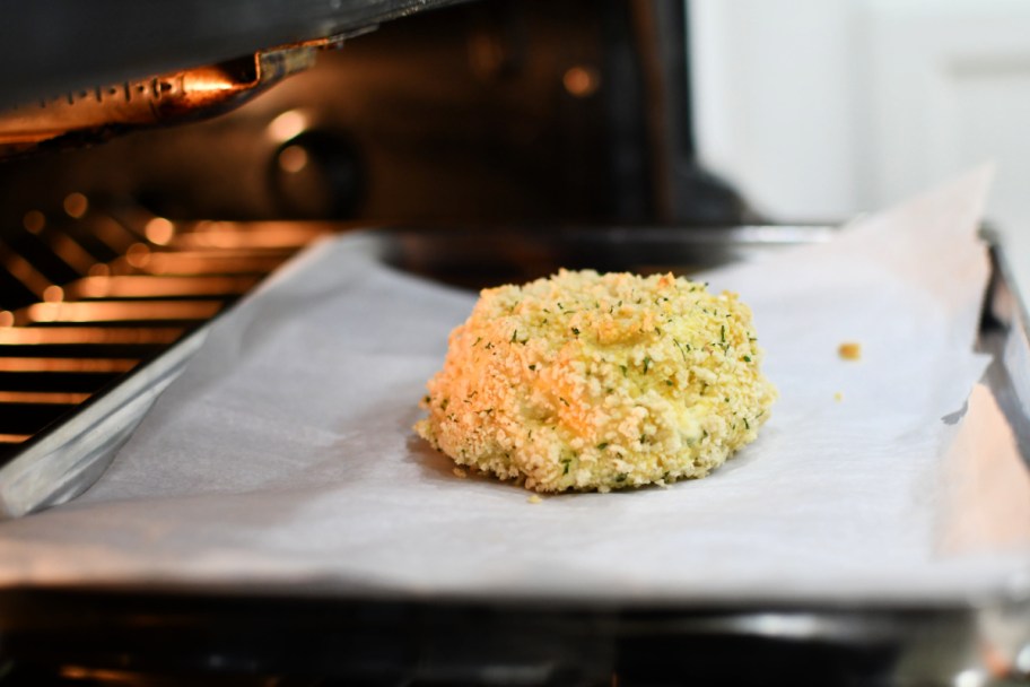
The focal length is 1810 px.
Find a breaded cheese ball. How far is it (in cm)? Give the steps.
Location: (598, 382)
Edge pixels: (425, 399), (760, 372)
Span in pixels = sqrt((760 - 425)^2 + (399 - 372)^2) = 336 px
Real span ≈ 10.0 cm
Distance = focal length * real span / span in pixels = 1810 * 10.0 / 336 = 53.9 cm
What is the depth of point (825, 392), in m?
0.599
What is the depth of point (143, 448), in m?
0.548
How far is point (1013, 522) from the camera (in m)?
0.449
